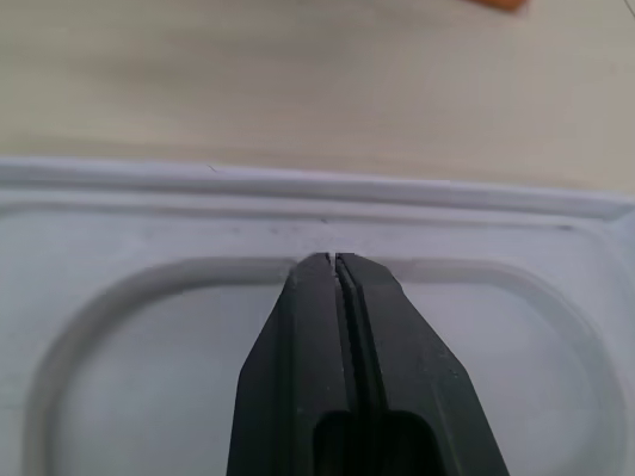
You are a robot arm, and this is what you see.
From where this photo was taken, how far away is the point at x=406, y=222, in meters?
0.117 meters
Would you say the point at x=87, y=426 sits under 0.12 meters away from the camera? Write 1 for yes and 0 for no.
1
